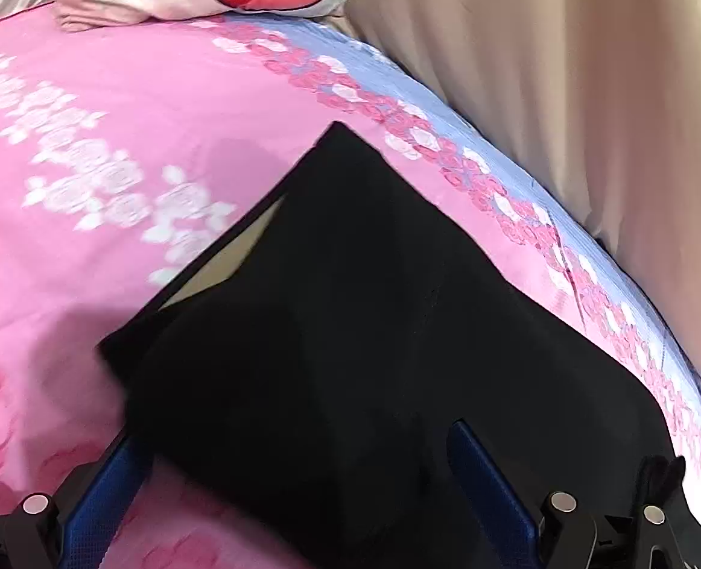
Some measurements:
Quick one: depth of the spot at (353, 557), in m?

0.104 m

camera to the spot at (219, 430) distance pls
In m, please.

0.104 m

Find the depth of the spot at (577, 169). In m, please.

0.412 m

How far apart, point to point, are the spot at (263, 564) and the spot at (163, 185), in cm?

17.1 cm

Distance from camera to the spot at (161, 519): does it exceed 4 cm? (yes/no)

Yes

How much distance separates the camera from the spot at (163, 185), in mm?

164 mm

